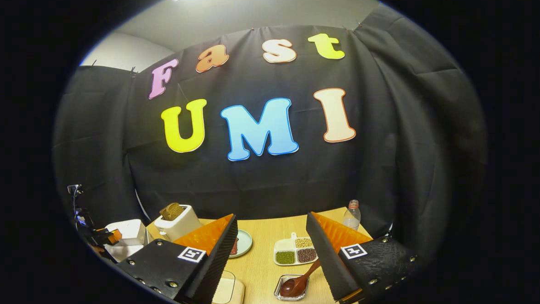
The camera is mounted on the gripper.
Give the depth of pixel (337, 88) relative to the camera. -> 62.9 centimeters.
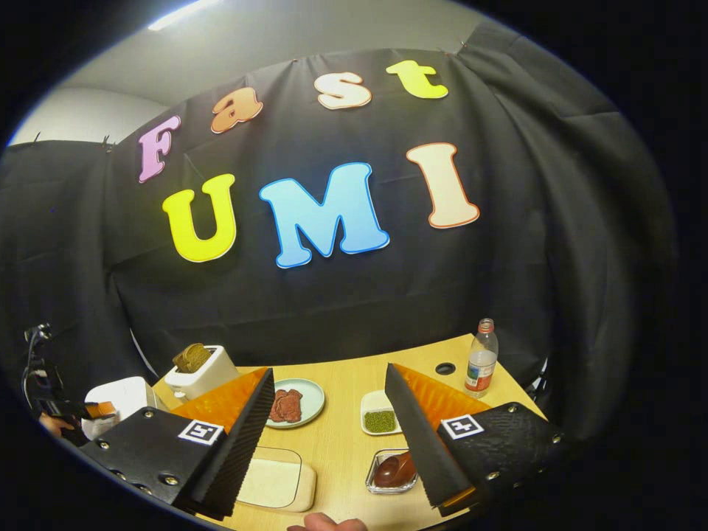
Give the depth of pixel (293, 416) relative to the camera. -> 43.7 centimeters.
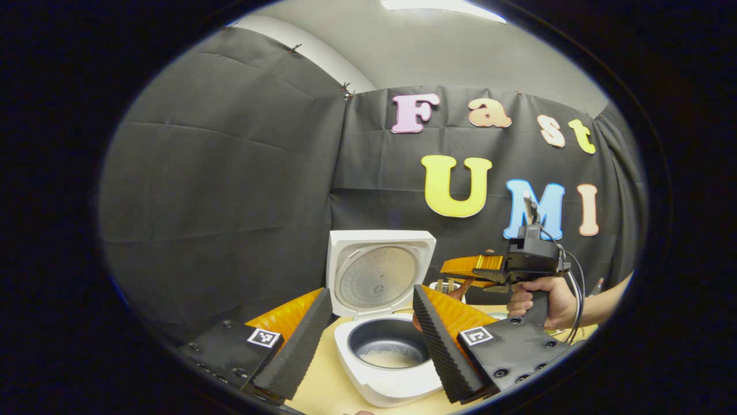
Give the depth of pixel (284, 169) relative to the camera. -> 75.6 centimeters.
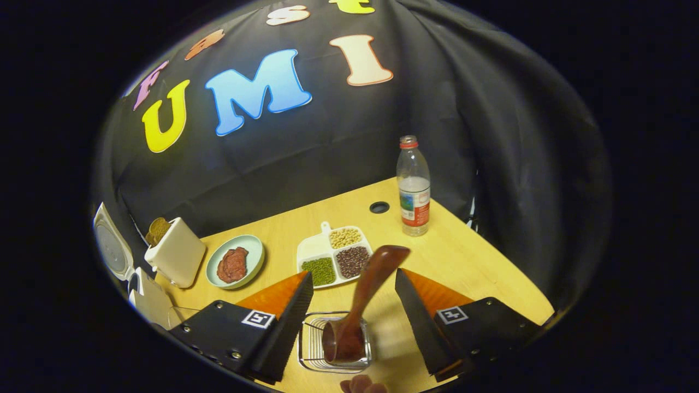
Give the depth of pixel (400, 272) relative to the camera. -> 13.2 centimeters.
